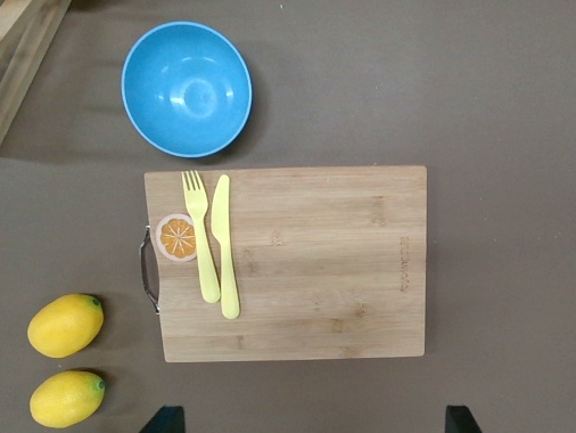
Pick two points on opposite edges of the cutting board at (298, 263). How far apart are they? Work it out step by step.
True span ≈ 32.1 cm
Endpoints: (157, 266), (425, 261)
Span in pixels = sqrt((425 - 157)^2 + (266 - 261)^2) = 268 px
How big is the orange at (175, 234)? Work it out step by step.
True span ≈ 5.6 cm
Endpoints: (175, 213), (175, 260)
Span in pixels = 260 - 213 = 47 px
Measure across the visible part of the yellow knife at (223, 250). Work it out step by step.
True span ≈ 16.3 cm
Endpoints: (218, 183), (229, 318)
Span in pixels = sqrt((229 - 218)^2 + (318 - 183)^2) = 135 px
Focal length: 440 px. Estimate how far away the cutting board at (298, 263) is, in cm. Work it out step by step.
Depth = focal length * true span / span in pixels = 440 * 32.1 / 268 = 52.7 cm
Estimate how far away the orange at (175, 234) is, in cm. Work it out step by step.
Depth = focal length * true span / span in pixels = 440 * 5.6 / 47 = 52.4 cm
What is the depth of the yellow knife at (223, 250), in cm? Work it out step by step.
Depth = focal length * true span / span in pixels = 440 * 16.3 / 135 = 53.1 cm
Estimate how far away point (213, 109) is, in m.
0.496
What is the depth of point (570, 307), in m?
0.561
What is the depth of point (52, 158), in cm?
51.4
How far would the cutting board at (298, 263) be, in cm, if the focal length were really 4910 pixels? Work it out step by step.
Depth = focal length * true span / span in pixels = 4910 * 32.1 / 268 = 588.1 cm
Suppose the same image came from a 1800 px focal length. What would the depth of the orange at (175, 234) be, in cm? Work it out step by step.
Depth = focal length * true span / span in pixels = 1800 * 5.6 / 47 = 214.5 cm
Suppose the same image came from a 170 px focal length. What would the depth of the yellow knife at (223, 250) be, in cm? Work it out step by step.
Depth = focal length * true span / span in pixels = 170 * 16.3 / 135 = 20.5 cm
